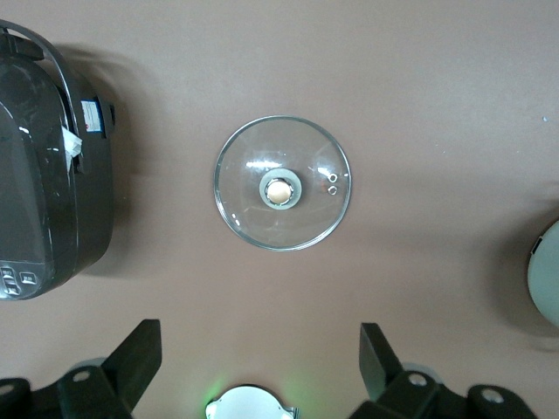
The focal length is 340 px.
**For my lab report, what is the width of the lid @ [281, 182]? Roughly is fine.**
Close to 24 cm.

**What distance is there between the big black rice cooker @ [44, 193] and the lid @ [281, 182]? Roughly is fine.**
32 cm

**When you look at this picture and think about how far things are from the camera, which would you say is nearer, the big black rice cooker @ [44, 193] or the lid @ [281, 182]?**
The big black rice cooker is closest.

